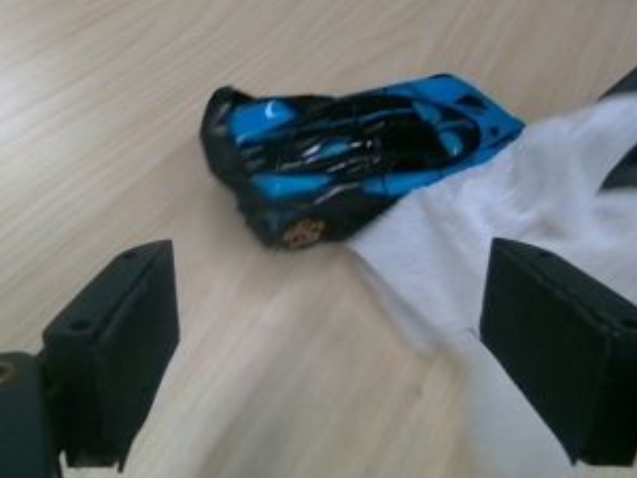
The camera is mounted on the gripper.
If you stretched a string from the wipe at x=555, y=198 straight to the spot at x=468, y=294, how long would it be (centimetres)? 4.5 centimetres
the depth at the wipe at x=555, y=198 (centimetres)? 16.0 centimetres
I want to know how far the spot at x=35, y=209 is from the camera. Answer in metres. 0.183 metres
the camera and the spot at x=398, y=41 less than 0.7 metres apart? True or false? True
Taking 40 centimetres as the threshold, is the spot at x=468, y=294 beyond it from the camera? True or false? False
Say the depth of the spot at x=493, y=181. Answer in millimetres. 182 millimetres
